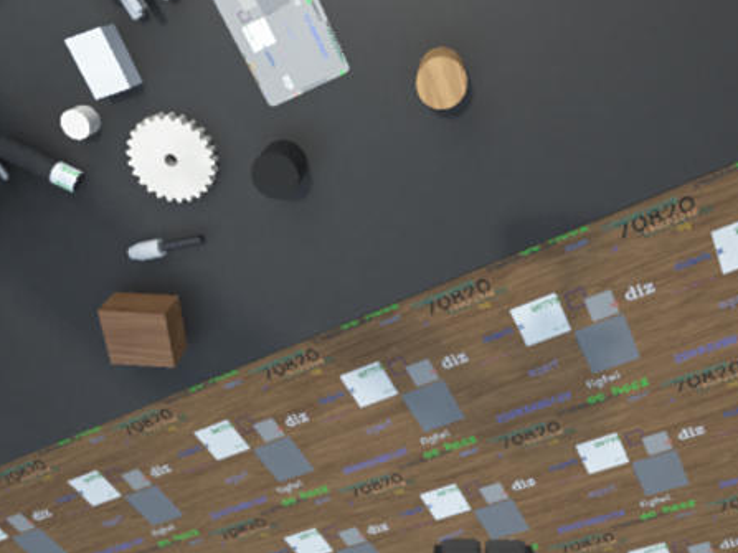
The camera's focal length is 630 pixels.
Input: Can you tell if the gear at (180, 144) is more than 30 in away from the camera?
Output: no
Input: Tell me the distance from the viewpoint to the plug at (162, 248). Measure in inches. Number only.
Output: 17
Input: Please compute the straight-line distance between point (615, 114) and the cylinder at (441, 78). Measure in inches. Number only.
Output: 4
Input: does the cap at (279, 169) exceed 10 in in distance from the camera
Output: yes
